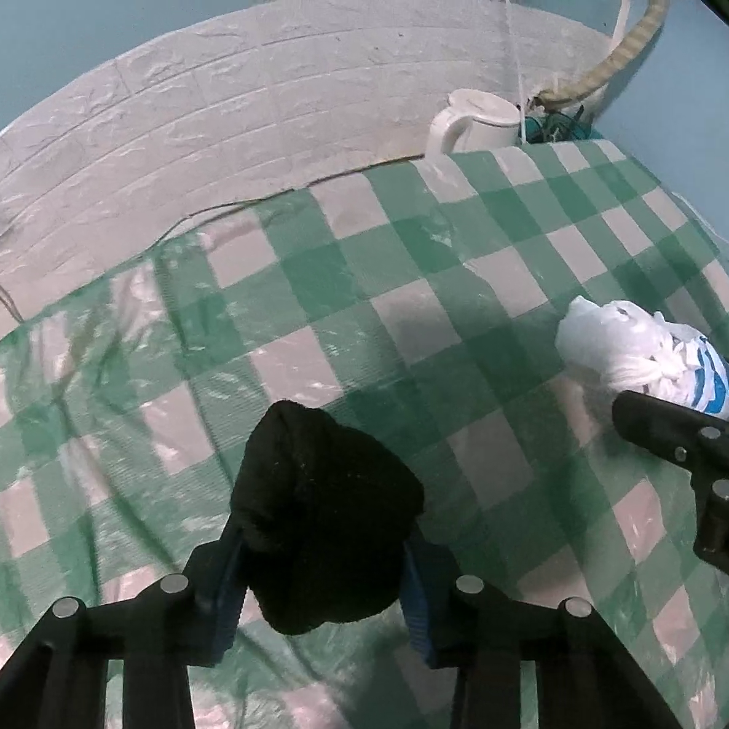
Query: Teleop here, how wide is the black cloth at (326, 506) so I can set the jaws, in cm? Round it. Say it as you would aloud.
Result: five centimetres
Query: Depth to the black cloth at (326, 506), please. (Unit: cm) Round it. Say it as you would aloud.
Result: nine centimetres
